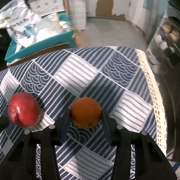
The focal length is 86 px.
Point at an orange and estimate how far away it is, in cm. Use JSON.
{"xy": [86, 112], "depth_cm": 10.4}
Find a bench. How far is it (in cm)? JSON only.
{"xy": [89, 72], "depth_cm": 18.6}
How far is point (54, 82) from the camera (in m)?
0.183
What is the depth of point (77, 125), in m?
0.116
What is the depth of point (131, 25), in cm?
99.3
